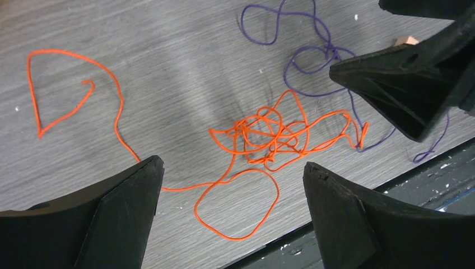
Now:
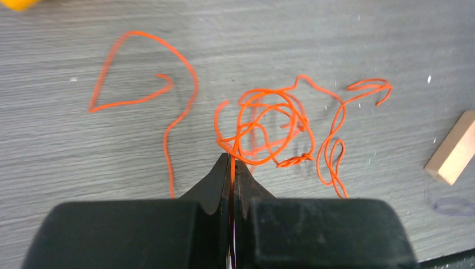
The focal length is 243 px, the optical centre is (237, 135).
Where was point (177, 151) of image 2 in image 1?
[134, 146]
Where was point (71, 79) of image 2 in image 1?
[15, 109]
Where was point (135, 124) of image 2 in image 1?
[88, 133]
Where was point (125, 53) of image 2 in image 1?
[55, 72]
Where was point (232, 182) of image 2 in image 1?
on the gripper
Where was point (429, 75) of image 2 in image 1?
[357, 12]
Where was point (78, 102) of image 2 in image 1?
[29, 128]
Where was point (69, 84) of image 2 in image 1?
[15, 114]
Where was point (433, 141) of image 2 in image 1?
hidden
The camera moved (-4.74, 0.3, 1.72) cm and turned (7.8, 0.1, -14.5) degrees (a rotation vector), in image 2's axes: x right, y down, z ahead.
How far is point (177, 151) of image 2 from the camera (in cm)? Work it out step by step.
Same point in image 1: (134, 146)
Lens distortion: small
With the camera's turn undone = (134, 146) rotated by (-7.8, -0.1, 14.5) degrees = (129, 153)
Shift in x = 129 − 177 = -48 px
Pixels from centre = 129 − 237 = -108 px
Depth = (focal length × move right − pixels from centre × move ahead) ÷ shift = (243 × (-4.74) − (-108) × 1.72) ÷ (-48) = (-1151.82 − (-185.76)) ÷ (-48) = -966.06 ÷ (-48) = 20.1 cm
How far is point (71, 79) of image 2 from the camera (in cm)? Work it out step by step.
Same point in image 1: (15, 109)
Lens distortion: small
With the camera's turn undone = (15, 109) rotated by (-7.8, -0.1, 14.5) degrees = (28, 88)
Shift in x = 28 − 71 = -43 px
Pixels from centre = 28 − 237 = -209 px
Depth = (focal length × move right − pixels from centre × move ahead) ÷ shift = (243 × (-4.74) − (-209) × 1.72) ÷ (-43) = (-1151.82 − (-359.48)) ÷ (-43) = -792.34 ÷ (-43) = 18.4 cm
